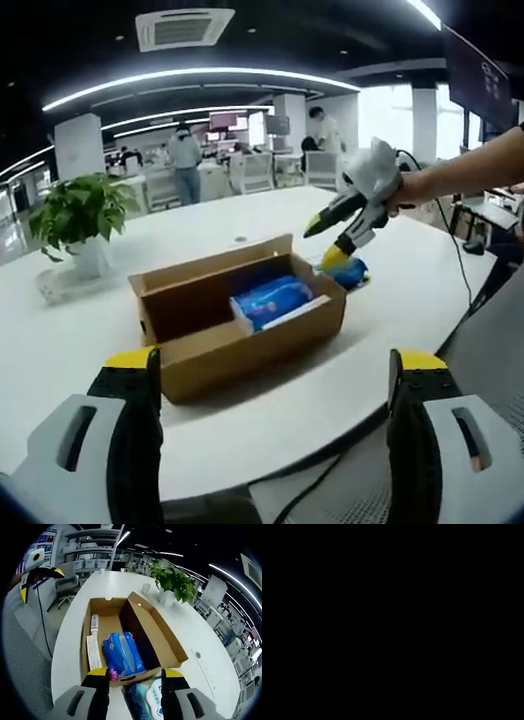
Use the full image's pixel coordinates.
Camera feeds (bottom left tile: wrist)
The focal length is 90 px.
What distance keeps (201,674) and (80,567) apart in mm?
2581

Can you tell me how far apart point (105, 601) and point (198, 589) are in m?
6.12

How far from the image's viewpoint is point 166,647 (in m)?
0.28

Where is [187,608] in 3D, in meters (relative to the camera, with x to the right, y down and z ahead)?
(0.537, -0.209, 0.765)

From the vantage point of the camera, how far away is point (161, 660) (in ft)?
0.59

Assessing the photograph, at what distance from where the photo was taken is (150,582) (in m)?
1.13

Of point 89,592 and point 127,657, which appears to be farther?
point 89,592

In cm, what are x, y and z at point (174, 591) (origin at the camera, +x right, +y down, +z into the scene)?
(24.1, -23.5, 46.4)

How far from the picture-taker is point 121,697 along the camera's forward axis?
0.546 ft

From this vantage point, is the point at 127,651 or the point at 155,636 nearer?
the point at 127,651

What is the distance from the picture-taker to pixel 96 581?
2.256 ft

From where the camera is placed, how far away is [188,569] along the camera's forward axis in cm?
403.9

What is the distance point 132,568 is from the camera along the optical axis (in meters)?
4.84

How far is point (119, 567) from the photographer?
206.0 cm

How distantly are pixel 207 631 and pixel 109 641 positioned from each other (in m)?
0.78

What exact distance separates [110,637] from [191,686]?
336 millimetres

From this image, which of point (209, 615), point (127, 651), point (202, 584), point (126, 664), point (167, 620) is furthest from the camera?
point (202, 584)
